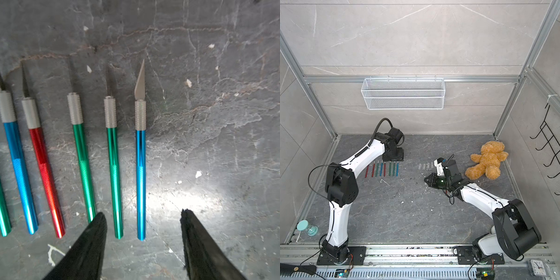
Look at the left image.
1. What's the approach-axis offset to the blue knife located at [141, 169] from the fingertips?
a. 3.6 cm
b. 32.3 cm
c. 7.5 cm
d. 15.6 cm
a.
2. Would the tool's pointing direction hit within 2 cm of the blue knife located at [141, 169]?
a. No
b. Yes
b.
